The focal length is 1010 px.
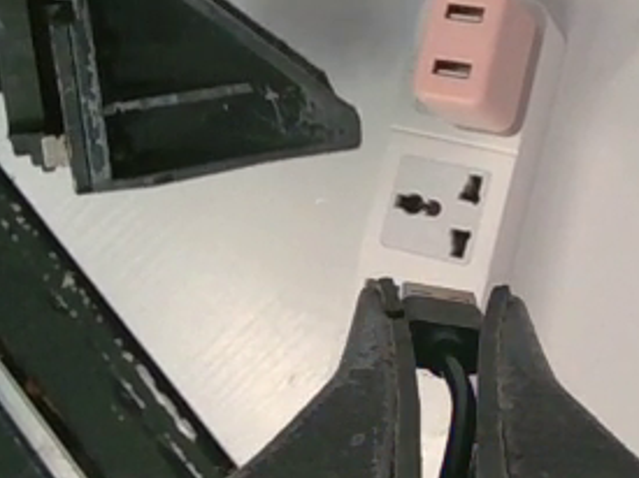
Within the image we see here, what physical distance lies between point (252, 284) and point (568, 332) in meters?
0.13

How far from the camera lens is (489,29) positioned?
0.982ft

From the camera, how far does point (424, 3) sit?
39.1 cm

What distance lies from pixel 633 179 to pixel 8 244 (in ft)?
0.87

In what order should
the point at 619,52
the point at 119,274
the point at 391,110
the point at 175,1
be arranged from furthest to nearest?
1. the point at 119,274
2. the point at 391,110
3. the point at 619,52
4. the point at 175,1

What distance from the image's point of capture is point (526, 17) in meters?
0.32

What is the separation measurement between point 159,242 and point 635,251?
19.4 cm

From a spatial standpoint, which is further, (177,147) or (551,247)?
(551,247)

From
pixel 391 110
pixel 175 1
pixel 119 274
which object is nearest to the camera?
pixel 175 1

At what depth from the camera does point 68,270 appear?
0.44 metres

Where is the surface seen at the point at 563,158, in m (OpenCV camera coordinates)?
(0.091, -0.030, 0.363)

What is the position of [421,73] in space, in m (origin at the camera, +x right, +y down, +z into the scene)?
(0.032, -0.052, 0.308)

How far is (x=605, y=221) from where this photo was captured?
0.35m

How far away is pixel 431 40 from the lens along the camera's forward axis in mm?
308

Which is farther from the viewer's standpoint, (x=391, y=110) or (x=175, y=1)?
(x=391, y=110)

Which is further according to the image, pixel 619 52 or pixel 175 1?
pixel 619 52

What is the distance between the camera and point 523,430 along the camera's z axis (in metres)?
0.09

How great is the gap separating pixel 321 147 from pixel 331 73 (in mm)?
99

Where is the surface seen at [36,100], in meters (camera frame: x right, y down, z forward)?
(-0.077, -0.039, 0.291)

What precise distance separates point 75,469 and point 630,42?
27.8cm

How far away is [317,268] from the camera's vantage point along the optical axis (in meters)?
0.40

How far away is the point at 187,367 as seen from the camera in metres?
0.41

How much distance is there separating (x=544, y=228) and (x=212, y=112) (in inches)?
5.30
